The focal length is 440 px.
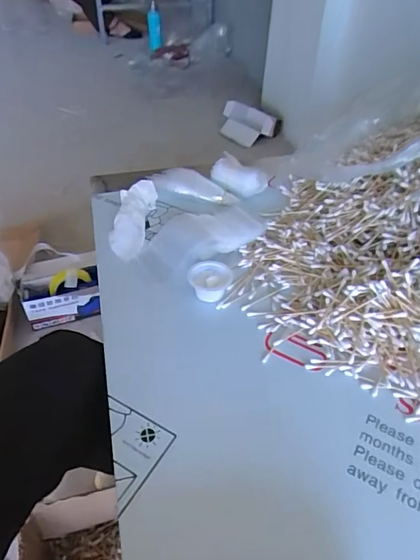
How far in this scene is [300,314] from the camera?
508 mm

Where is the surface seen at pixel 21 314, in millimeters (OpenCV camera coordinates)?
(-455, 83, 1057)

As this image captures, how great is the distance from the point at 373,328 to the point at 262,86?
6.798ft

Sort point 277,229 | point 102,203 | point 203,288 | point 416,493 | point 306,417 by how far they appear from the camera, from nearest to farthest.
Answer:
point 416,493, point 306,417, point 203,288, point 277,229, point 102,203

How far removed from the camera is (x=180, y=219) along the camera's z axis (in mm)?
642

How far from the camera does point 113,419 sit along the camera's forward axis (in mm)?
426

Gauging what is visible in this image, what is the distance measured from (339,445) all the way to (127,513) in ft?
0.647

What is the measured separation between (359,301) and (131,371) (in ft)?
0.863

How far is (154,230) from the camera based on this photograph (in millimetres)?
647

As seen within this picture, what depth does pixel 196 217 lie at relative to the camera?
62.9cm

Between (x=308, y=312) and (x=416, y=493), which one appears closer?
(x=416, y=493)

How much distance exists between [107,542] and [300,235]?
0.584 meters

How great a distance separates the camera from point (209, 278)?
0.532 meters

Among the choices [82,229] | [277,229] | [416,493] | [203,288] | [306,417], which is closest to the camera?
[416,493]

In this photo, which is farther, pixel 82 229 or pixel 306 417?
pixel 82 229

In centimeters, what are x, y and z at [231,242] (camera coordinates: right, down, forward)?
(2.9, -5.1, 59.2)

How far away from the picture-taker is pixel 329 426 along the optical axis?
0.419 metres

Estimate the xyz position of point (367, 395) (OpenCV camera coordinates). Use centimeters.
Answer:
(15.9, 11.6, 44.3)

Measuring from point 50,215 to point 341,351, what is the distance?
3.808 ft

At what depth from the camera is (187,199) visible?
2.250ft

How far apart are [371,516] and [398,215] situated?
34.2cm

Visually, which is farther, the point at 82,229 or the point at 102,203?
the point at 82,229

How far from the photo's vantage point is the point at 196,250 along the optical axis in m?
0.585
